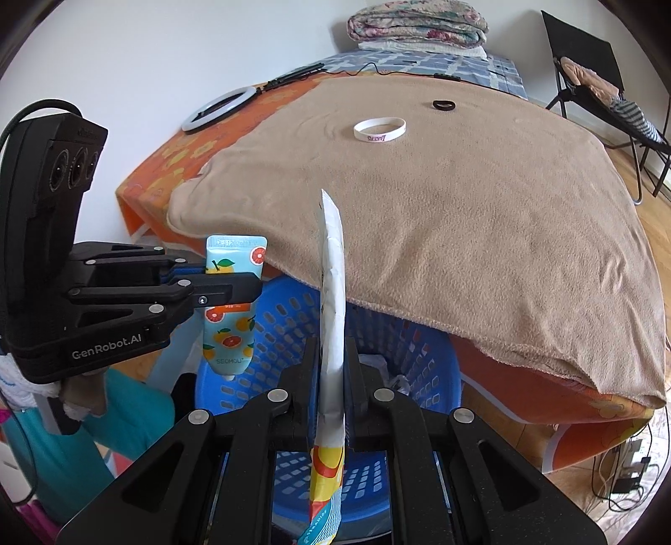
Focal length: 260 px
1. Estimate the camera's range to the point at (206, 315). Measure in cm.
~14.2cm
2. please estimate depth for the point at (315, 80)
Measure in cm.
~55.7cm
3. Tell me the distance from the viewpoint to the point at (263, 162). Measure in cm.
~30.5cm
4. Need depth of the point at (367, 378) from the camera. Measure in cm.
~9.1cm
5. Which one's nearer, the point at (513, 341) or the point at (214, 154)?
the point at (513, 341)
